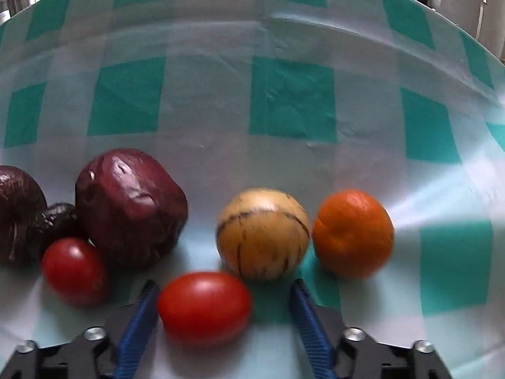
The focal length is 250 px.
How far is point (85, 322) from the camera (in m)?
0.112
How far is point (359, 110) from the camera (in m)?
0.138
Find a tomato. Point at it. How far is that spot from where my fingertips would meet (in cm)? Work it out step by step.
Where the fingertips would meet: at (227, 290), depth ≈ 12.9 cm
Tomato: at (204, 308), depth ≈ 9.3 cm
Ahead = object depth − fingertip depth = 9.3 − 12.9 = -3.6 cm
Right of the fingertips ≈ -0.9 cm
Down from the fingertips ≈ -0.3 cm
Straight-line distance = √(ahead² + right² + down²) = √((-3.6)² + (-0.9)² + (-0.3)²) = 3.7 cm
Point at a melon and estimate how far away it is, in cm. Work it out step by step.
Pixel: (262, 233)
Opposite edges: (216, 234), (310, 234)
Size in pixels = 310 − 216 = 94 px
Real size ≈ 4.2 cm
Depth = focal length × real size ÷ size in pixels = 250 × 4.2 ÷ 94 = 11.2 cm
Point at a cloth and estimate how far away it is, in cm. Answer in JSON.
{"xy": [289, 123], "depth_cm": 14.2}
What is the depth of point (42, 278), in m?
0.126
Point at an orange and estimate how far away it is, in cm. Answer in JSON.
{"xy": [353, 233], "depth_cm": 10.4}
